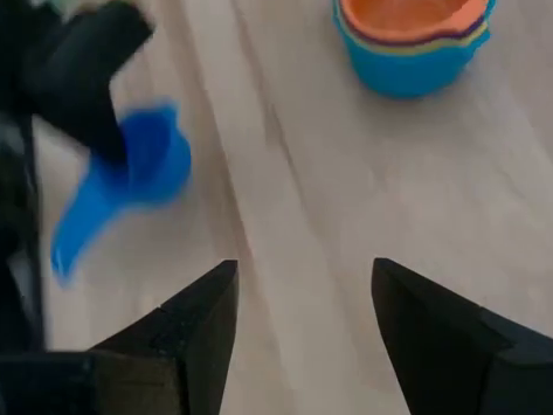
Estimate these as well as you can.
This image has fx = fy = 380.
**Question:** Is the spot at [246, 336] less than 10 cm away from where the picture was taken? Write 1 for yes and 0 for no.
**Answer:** 0

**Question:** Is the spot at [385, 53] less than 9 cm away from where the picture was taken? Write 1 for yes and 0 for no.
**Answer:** 0

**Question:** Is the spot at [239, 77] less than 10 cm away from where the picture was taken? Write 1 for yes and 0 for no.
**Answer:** 0

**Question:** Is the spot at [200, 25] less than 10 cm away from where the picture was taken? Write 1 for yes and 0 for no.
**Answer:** 0

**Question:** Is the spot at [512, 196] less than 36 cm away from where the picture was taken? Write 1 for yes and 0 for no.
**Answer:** 1

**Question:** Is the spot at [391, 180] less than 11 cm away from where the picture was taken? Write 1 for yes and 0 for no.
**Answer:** 0

